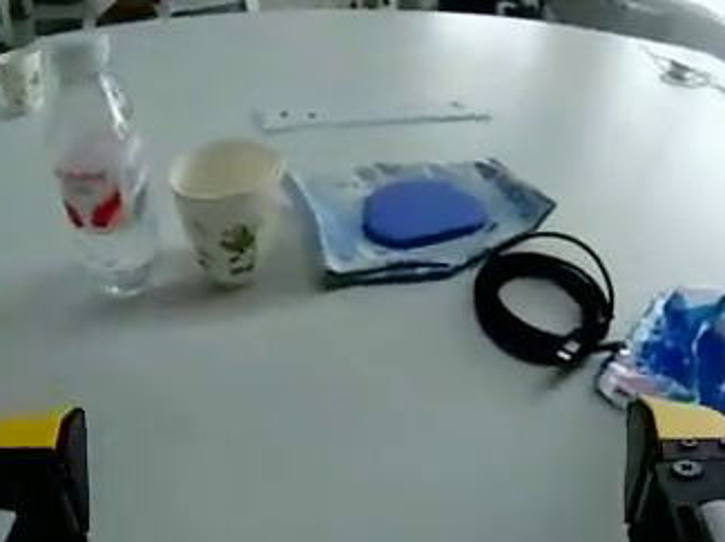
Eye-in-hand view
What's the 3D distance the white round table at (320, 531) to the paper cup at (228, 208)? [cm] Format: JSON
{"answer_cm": 19}
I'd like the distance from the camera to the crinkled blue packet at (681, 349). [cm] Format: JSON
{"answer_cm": 26}
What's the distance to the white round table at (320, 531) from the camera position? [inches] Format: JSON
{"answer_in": 7}
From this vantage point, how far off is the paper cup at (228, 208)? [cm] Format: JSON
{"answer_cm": 28}
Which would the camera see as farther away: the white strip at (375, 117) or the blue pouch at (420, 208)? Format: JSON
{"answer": "white strip"}
